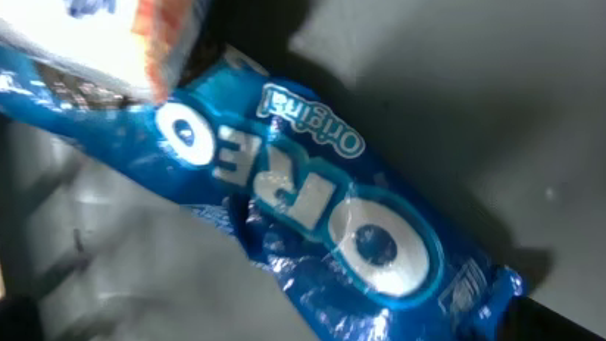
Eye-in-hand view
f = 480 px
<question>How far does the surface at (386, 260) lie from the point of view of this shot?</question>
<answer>13 cm</answer>
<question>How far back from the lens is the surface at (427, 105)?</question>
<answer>14 cm</answer>
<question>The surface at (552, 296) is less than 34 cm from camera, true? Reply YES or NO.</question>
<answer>YES</answer>
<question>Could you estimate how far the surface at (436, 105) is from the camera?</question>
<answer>14 cm</answer>
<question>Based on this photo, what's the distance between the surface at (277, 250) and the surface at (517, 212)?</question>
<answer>7 cm</answer>
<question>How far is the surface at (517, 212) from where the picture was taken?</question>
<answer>15 cm</answer>
